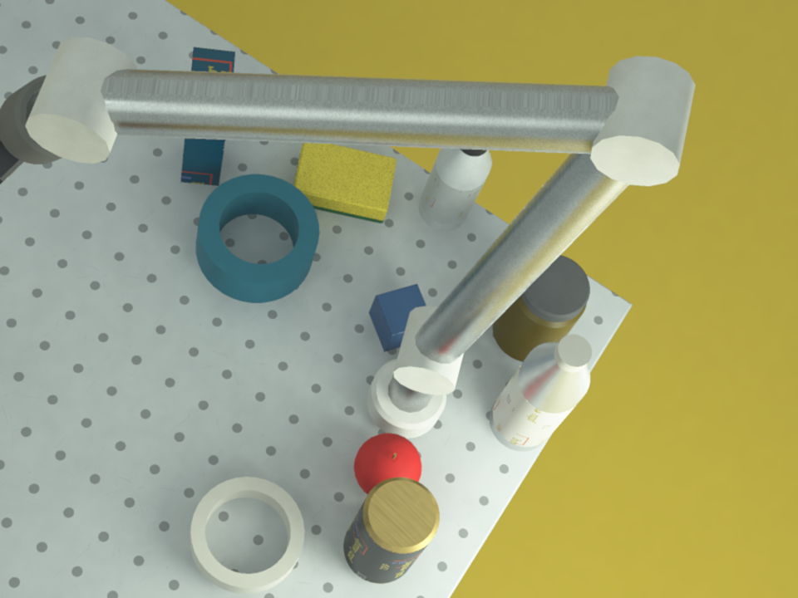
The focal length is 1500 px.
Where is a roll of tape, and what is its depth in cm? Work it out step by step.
Location: (261, 493)
Endpoints: (189, 535), (303, 535)
Apparent span = 303 - 189 = 114 px
Real span ≈ 10.1 cm
Distance = focal length × real span / apparent span = 1500 × 10.1 / 114 = 132.9 cm
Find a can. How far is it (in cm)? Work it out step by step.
Location: (391, 530)
Endpoints: (358, 512), (423, 549)
Apparent span = √((423 - 358)² + (549 - 512)²) = 75 px
Real span ≈ 6.2 cm
Distance = focal length × real span / apparent span = 1500 × 6.2 / 75 = 124.0 cm
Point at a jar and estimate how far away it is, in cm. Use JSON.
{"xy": [544, 310], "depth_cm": 136.9}
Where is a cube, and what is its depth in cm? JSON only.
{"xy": [394, 314], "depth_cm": 142.1}
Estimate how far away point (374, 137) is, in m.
0.925
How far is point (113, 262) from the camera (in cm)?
143.8
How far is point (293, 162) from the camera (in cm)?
151.5
